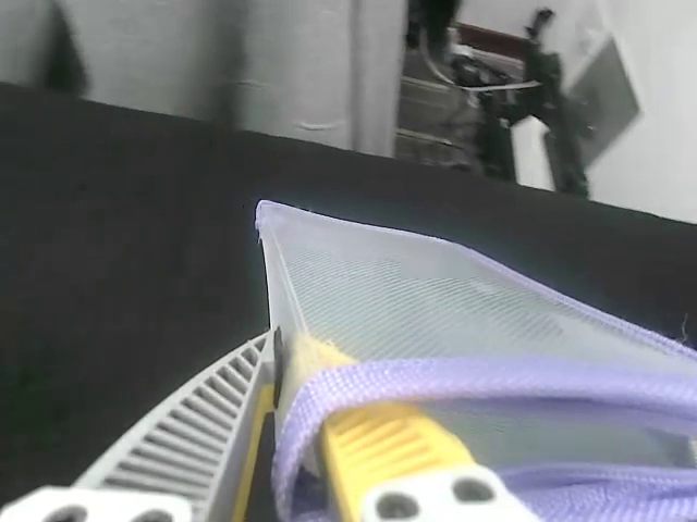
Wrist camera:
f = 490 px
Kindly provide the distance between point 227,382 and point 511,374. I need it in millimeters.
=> 63 millimeters.
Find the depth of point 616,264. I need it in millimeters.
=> 400 millimeters.
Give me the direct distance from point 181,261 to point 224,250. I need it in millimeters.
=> 30 millimeters.
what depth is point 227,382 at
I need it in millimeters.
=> 112 millimeters.
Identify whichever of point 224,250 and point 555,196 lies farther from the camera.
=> Point 555,196.
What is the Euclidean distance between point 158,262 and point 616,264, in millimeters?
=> 353 millimeters.
